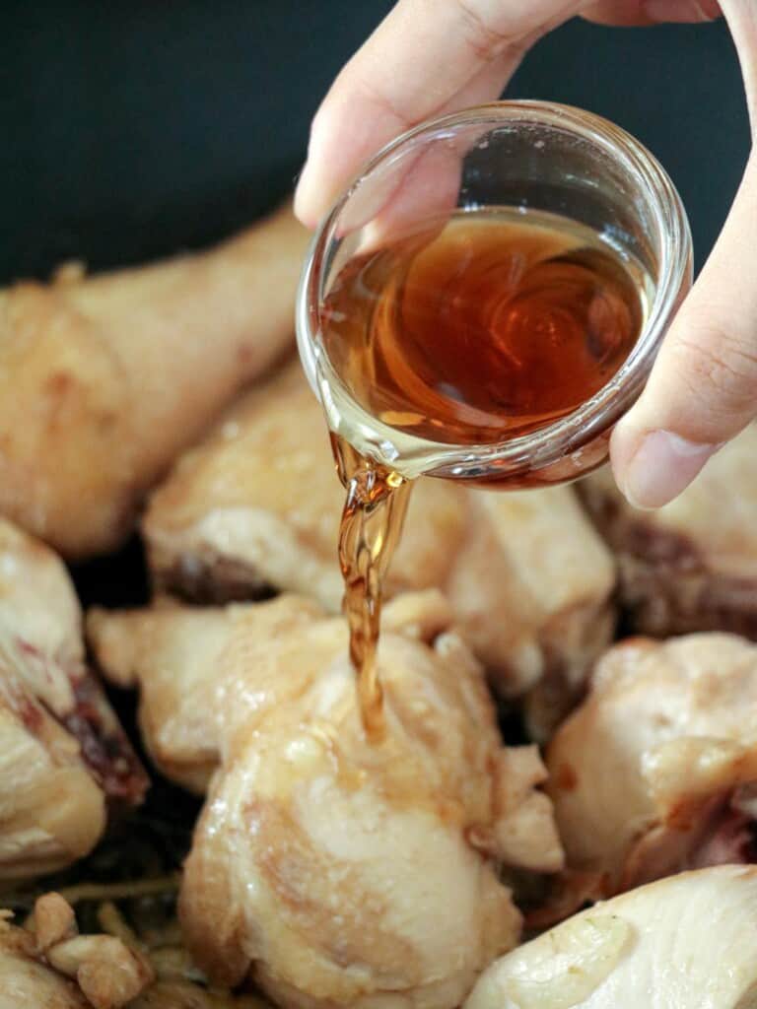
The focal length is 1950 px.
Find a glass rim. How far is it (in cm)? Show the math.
Position in the image: (572, 421)
Endpoints: (356, 445), (659, 167)
Size in pixels = sqrt((659 - 356)^2 + (445 - 167)^2) = 411 px
Real size ≈ 6.1 cm
Depth = focal length * real size / size in pixels = 1950 * 6.1 / 411 = 28.9 cm
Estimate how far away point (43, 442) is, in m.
0.392
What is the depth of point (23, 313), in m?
0.410
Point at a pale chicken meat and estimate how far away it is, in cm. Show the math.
Position in the image: (447, 546)
Endpoints: (172, 473), (612, 623)
Size in pixels = sqrt((612 - 172)^2 + (623 - 473)^2) = 465 px
Real size ≈ 9.2 cm
Depth = focal length * real size / size in pixels = 1950 * 9.2 / 465 = 38.6 cm
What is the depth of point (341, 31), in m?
0.444
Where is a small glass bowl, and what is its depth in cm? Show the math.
Position in the image: (509, 179)
Endpoints: (390, 467), (590, 113)
Size in pixels = sqrt((590 - 390)^2 + (467 - 113)^2) = 407 px
Real size ≈ 6.5 cm
Depth = focal length * real size / size in pixels = 1950 * 6.5 / 407 = 31.1 cm
